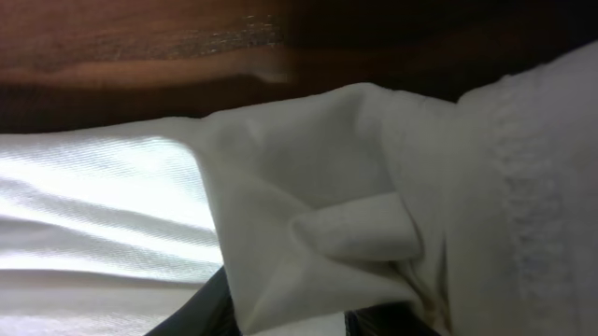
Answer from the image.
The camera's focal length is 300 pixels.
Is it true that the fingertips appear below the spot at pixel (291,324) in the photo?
no

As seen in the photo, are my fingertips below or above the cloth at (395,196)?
below

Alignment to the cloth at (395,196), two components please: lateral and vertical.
0.028 meters to the right, 0.029 meters up

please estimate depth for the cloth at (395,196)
approx. 0.084 meters

